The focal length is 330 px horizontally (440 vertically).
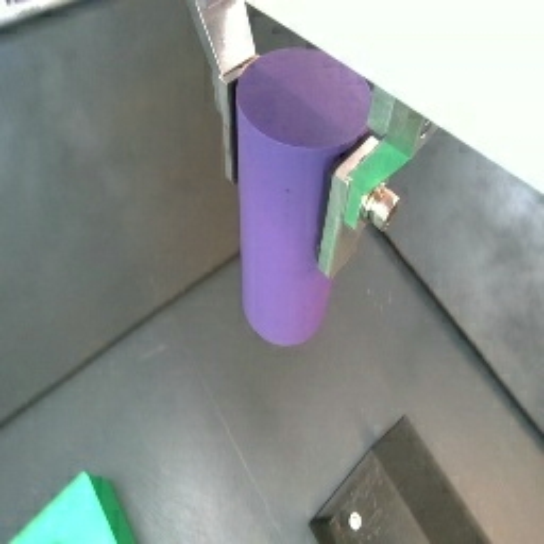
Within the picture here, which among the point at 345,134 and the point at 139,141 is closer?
the point at 345,134

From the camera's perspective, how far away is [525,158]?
6.0cm

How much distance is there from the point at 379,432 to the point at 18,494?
32.6 cm

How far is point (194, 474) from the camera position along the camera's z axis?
0.298m

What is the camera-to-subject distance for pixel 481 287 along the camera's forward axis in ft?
1.151

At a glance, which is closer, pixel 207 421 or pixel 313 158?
pixel 313 158

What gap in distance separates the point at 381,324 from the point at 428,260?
8.0 centimetres

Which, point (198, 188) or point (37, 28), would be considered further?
point (198, 188)

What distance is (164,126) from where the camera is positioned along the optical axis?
1.044 ft

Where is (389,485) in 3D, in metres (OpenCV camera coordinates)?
(0.113, 0.144, 0.300)

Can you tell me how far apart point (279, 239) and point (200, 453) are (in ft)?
0.722

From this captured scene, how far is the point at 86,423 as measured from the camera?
307 millimetres

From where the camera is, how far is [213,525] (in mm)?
284

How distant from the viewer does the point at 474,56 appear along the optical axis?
0.195 feet

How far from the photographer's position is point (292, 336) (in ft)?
0.626

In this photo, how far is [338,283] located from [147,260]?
21.0 cm

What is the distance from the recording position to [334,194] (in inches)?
4.67

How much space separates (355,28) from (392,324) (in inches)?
13.05

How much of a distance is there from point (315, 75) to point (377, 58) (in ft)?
0.241

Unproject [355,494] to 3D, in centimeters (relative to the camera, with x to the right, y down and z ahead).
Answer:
(8.1, 14.7, 29.5)

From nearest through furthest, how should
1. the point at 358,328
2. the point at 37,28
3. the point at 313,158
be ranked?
1. the point at 313,158
2. the point at 37,28
3. the point at 358,328

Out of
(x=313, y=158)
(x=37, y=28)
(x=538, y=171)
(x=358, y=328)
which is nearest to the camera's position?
(x=538, y=171)

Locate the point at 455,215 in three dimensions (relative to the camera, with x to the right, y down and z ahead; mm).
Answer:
(209, -48, 362)
